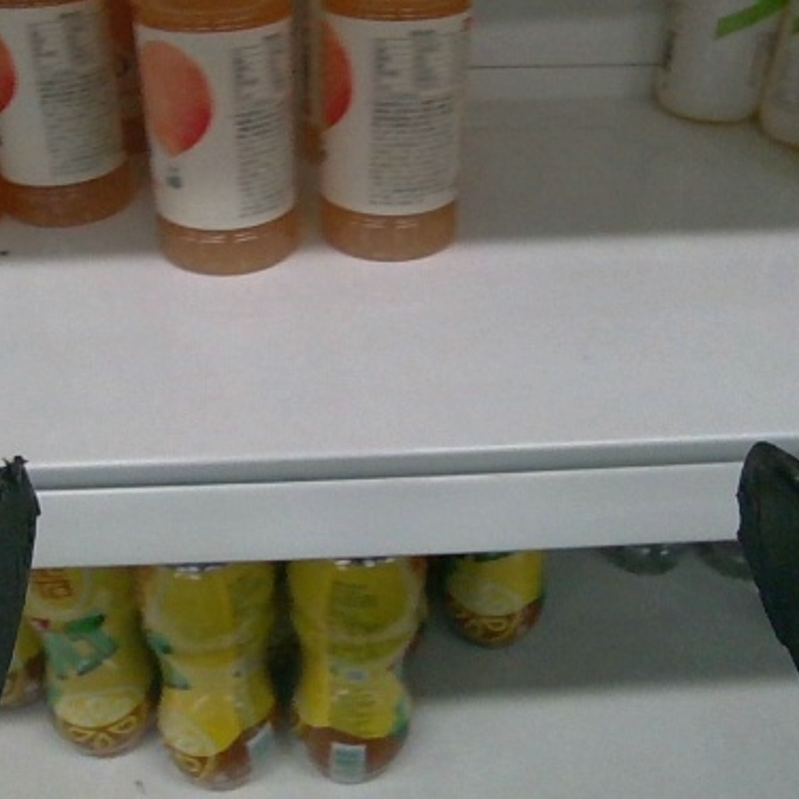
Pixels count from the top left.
The straight-line distance between the gripper tips and the white label at pixel (220, 86) is 10.0 inches.
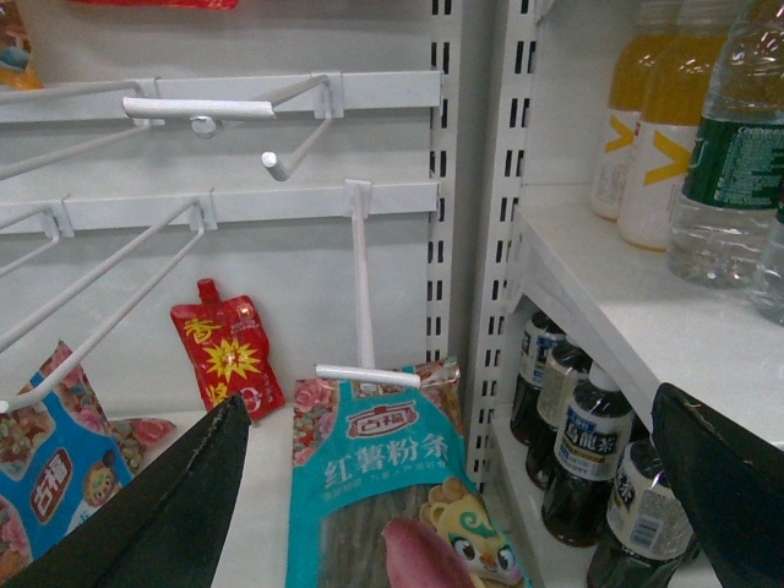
The straight-line distance between the gripper tips and the white label at pixel (659, 158) is 14.2 inches.
